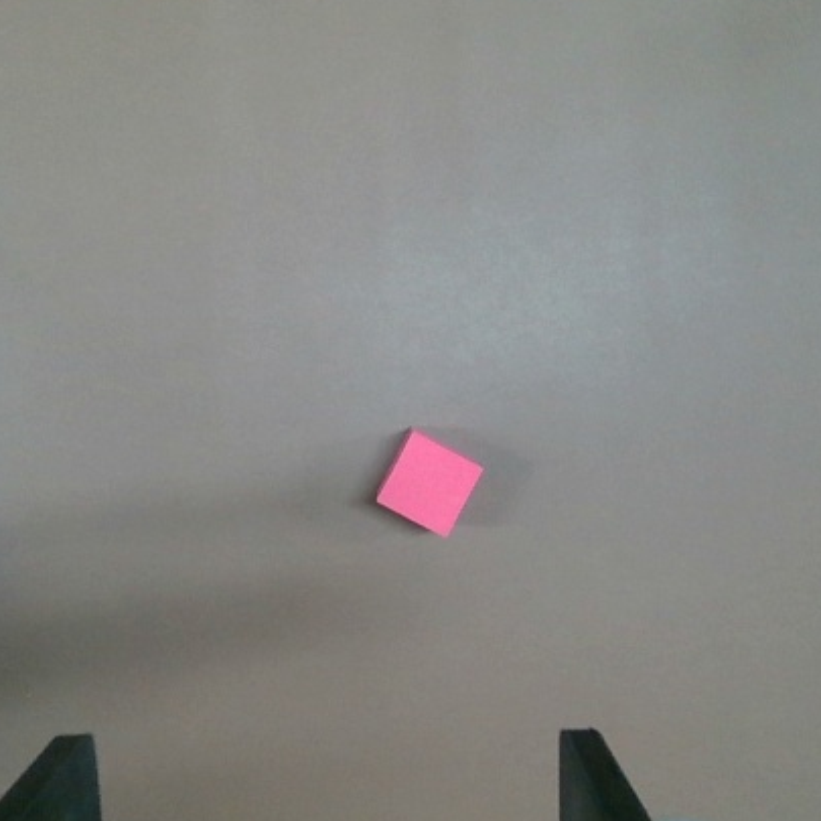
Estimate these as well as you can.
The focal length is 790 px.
Please work out how wide the red-pink block at <428, 485> is.
Options: 5.9 cm | 9.6 cm | 15.8 cm
5.9 cm

